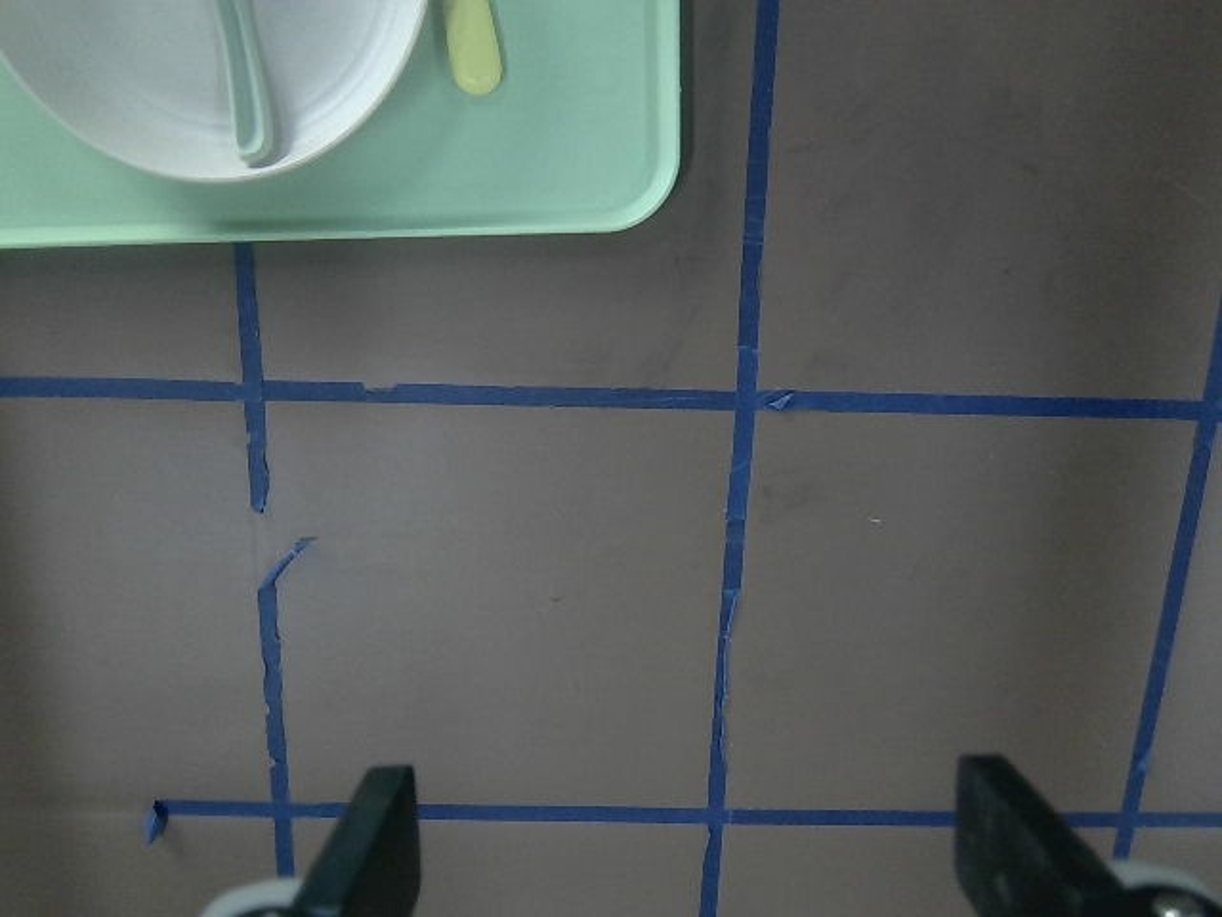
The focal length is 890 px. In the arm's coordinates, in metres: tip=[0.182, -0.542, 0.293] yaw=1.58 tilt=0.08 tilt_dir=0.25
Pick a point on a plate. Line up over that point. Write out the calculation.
Plate: pixel (134, 75)
Spot straight below the gripper: (631, 472)
Gap right in the picture ≈ -0.219 m
Gap up in the picture ≈ 0.191 m
Picture right, in the arm's axes = (cos(yaw), sin(yaw)) = (cos(1.58), sin(1.58)) = (-0.009, 1.000)
Picture up, in the arm's axes = (-sin(yaw), cos(yaw)) = (-1.000, -0.009)
Move = gap right · picture right + gap up · picture up = -0.219 · (-0.009, 1.000) + 0.191 · (-1.000, -0.009) = (-0.189, -0.221) m
New position = tip + move = (0.182, -0.542) + (-0.189, -0.221) = (-0.007, -0.763) m
Length of the move = √((-0.189)² + (-0.221)²) = 0.291 m
Lined up before moving (within 0.02 m)? 0.291 ≥ 0.02, so no
